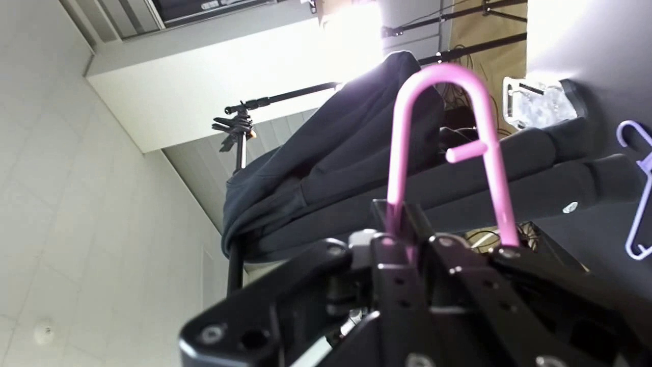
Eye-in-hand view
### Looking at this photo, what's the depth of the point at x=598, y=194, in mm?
That's 550 mm.

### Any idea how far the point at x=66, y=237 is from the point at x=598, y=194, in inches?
The distance is about 92.4 in.

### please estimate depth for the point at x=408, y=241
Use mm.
Maybe 146 mm.

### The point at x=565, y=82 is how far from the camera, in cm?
It's roughly 81.3 cm from the lens.

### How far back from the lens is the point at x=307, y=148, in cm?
Estimated at 65.1 cm.

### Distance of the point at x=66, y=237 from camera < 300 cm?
Yes

